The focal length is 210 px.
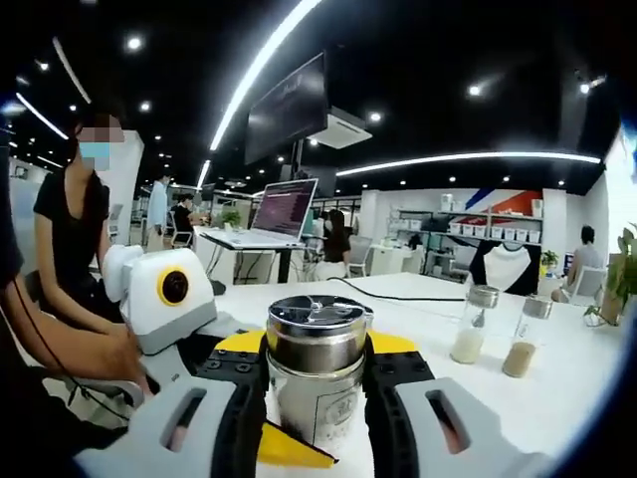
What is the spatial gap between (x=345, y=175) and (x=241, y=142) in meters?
2.94

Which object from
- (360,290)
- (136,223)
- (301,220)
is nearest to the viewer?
(360,290)

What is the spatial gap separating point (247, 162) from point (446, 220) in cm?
346.6

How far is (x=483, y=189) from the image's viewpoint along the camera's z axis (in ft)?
12.94

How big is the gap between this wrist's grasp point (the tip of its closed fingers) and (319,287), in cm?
53.4

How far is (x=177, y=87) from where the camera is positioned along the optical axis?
2077 millimetres

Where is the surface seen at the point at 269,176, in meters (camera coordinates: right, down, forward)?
(-1.320, -1.739, 5.622)

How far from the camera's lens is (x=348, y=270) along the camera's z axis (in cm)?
232.7

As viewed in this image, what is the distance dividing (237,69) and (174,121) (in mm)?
2220

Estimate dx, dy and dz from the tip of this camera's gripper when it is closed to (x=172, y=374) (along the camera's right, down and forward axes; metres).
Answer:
(-0.170, 0.096, 0.027)

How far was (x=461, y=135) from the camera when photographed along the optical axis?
2.78 meters

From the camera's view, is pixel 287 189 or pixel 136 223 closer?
pixel 287 189

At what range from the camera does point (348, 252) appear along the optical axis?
2.42 meters

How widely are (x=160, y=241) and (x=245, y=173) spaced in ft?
13.68

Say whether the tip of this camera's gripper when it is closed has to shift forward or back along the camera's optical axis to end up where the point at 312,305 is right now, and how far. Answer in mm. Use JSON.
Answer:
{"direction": "back", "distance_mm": 25}

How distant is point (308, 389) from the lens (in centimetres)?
8.1

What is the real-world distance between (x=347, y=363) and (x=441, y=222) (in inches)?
153.37

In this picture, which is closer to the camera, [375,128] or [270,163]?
[375,128]

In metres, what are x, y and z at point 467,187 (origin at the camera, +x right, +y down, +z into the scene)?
(3.913, -1.325, 4.311)

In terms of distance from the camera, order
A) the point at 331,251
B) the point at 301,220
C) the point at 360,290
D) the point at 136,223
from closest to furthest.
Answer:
the point at 360,290
the point at 301,220
the point at 331,251
the point at 136,223

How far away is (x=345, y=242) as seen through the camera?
241.4 cm

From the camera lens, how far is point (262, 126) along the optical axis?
0.86 meters

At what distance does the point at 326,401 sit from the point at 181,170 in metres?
8.20

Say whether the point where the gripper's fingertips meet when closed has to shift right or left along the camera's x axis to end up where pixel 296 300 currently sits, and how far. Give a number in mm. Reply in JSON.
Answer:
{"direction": "left", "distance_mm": 22}

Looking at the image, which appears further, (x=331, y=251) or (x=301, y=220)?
(x=331, y=251)

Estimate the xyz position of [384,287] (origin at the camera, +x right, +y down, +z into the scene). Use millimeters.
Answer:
(251, 178, 730)

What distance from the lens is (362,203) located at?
5931 millimetres
